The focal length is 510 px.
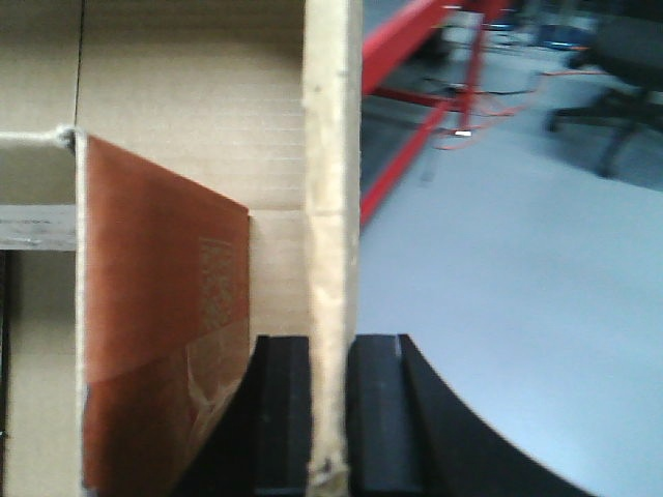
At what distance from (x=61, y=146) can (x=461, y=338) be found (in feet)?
3.436

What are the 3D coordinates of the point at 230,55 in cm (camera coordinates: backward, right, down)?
(-27.3, -5.5, -9.4)

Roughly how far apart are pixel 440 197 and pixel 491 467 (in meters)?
1.625

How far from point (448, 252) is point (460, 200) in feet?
0.857

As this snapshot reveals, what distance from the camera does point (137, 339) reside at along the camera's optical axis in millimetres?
130

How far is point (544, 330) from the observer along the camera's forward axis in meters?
1.086

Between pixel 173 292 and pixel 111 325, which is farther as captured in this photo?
pixel 173 292

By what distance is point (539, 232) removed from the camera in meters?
1.527

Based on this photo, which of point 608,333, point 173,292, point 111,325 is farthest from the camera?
point 608,333

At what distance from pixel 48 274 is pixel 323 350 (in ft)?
0.764

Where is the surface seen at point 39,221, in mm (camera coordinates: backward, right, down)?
(-179, -102, -3)

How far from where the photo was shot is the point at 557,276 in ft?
4.422

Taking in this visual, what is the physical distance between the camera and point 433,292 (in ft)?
4.121

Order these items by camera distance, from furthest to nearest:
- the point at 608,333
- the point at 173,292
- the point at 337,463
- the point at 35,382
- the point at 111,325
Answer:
the point at 608,333
the point at 35,382
the point at 173,292
the point at 111,325
the point at 337,463

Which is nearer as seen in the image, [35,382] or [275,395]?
[275,395]

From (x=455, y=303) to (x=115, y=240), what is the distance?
113.5 cm

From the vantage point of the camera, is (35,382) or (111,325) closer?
(111,325)

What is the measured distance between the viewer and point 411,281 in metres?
1.310

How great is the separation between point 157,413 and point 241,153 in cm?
15.9

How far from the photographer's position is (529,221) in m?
1.573

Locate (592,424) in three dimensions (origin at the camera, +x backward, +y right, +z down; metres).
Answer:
(-1.154, 0.581, 0.435)

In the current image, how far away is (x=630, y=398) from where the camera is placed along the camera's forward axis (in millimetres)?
1105

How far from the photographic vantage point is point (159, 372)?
5.61 inches
